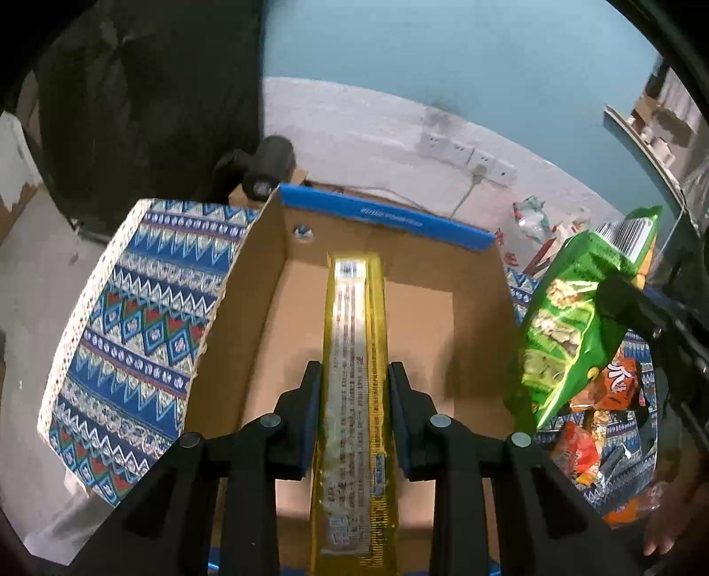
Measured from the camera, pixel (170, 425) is 0.214 meters away.
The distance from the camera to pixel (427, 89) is 0.568 meters.
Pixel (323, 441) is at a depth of 0.091 meters.
